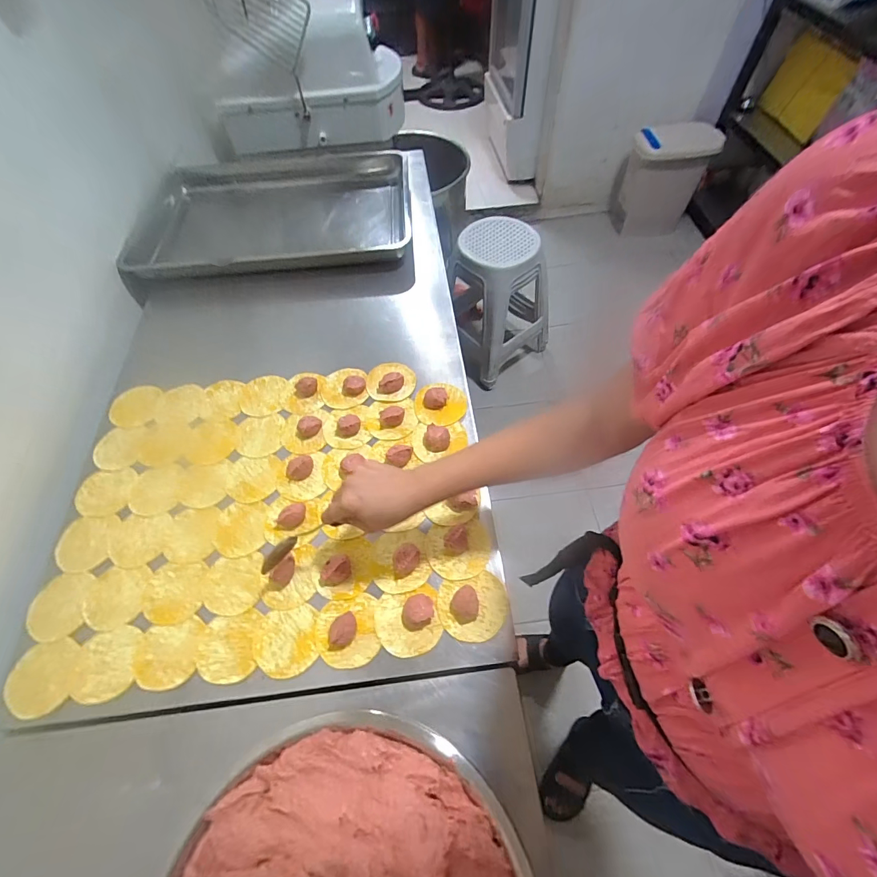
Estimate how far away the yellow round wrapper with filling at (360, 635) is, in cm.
47.7
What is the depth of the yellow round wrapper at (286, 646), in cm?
48.4
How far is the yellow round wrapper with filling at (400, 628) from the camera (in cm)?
47.9
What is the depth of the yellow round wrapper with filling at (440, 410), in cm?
64.7
